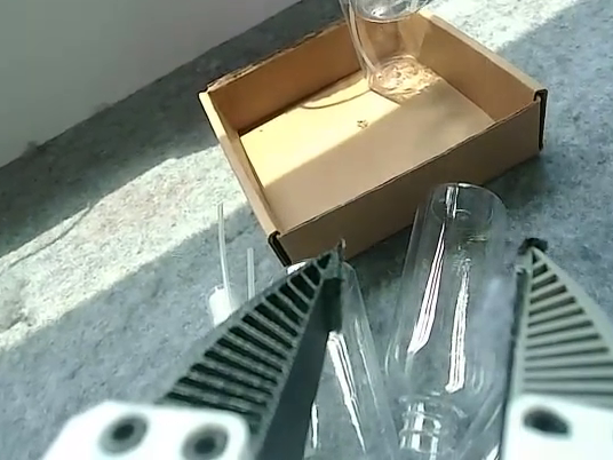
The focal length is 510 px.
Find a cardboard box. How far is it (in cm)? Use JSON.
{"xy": [336, 161], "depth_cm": 31.5}
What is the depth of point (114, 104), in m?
0.44
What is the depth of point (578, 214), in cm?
24.8
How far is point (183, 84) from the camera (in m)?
0.43
